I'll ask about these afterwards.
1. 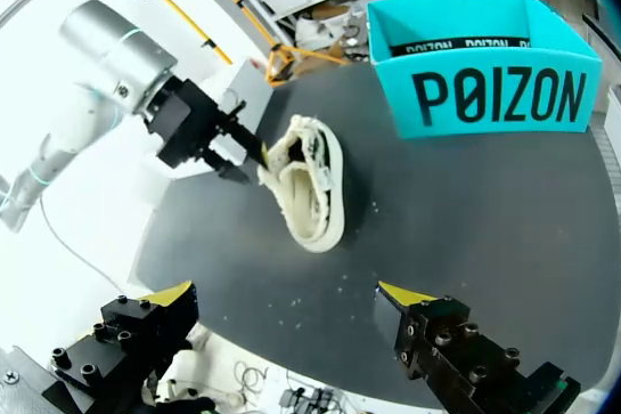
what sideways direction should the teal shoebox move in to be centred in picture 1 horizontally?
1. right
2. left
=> 2
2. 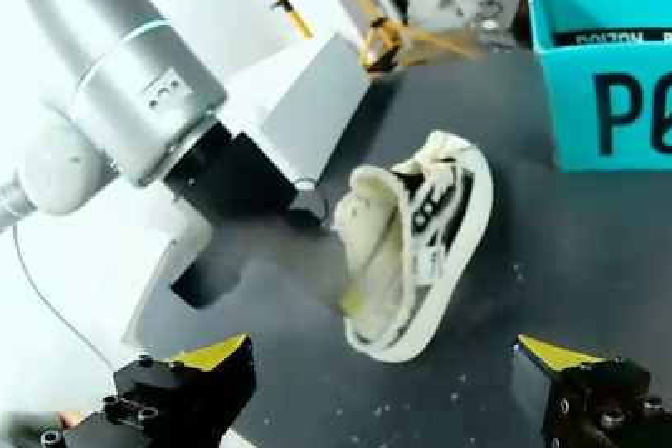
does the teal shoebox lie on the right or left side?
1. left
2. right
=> 2
